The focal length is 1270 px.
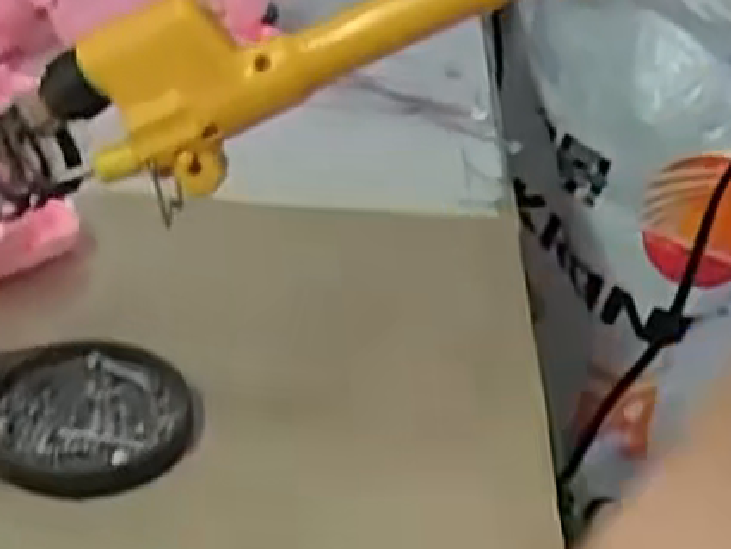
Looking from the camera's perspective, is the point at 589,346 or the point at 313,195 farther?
the point at 589,346

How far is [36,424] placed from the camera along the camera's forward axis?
1.318ft

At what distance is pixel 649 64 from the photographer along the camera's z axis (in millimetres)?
750

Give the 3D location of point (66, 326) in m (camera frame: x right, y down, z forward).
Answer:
(-0.116, 0.020, 0.490)

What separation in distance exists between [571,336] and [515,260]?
1.042 ft

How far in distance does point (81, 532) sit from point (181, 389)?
2.50 inches

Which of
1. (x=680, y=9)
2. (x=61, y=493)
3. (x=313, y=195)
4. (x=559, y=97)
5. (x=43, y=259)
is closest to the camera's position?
(x=61, y=493)

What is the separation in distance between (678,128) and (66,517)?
540 mm

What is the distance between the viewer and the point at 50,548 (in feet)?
1.205

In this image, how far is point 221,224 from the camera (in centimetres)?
52.8

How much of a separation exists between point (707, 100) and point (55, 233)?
1.388ft

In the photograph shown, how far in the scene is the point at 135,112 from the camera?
13.53 inches

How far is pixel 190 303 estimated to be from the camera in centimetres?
50.6

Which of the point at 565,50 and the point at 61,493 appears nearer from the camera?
the point at 61,493

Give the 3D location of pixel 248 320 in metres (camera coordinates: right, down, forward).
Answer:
(-0.047, 0.018, 0.504)

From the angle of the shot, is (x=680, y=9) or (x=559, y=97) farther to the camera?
(x=559, y=97)

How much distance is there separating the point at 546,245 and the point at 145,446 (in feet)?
1.646

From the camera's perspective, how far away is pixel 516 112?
79.8cm

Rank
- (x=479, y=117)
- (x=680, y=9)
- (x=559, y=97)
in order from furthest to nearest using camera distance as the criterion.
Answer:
(x=559, y=97) > (x=680, y=9) > (x=479, y=117)

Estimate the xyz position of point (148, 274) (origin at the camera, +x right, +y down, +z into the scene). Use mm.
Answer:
(-87, 0, 505)

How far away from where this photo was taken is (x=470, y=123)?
0.600 metres

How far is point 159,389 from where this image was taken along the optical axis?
1.394ft

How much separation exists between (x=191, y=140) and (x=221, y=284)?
0.168m
